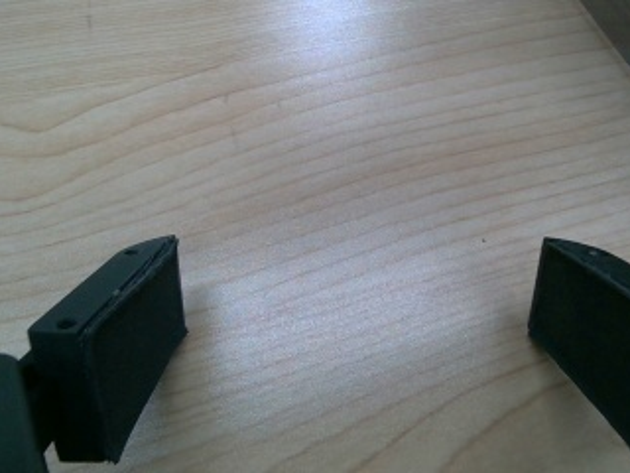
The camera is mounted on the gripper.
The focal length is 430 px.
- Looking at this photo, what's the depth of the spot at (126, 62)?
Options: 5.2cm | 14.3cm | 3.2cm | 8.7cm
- 14.3cm
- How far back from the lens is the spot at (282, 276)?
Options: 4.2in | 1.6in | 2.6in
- 4.2in
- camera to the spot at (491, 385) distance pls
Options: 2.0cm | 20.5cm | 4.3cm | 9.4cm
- 9.4cm
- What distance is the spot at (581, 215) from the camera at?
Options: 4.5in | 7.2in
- 4.5in
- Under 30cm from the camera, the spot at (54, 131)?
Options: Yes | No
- Yes
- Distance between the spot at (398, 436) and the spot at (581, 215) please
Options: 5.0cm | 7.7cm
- 7.7cm
